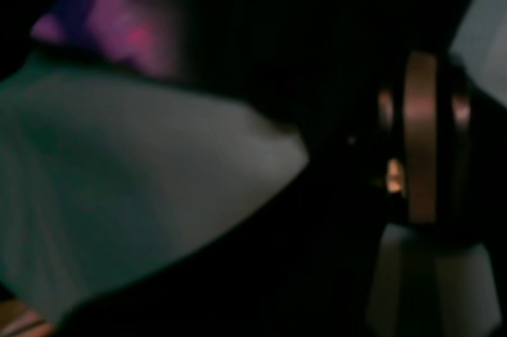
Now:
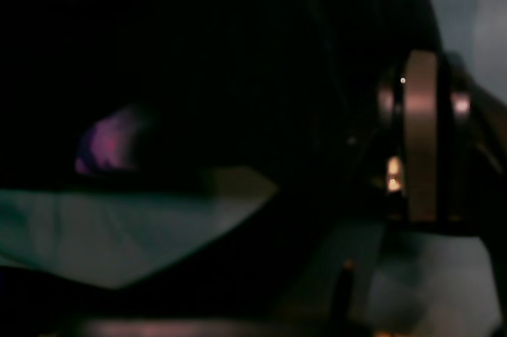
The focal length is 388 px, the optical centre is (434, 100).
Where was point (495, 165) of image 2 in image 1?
on the gripper
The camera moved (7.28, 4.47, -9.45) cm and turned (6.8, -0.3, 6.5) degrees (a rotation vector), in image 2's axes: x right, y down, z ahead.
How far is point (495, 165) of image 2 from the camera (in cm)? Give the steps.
Match in image 1: it moves with the camera, so can't triangulate
Depth by eye ≈ 8.0 cm
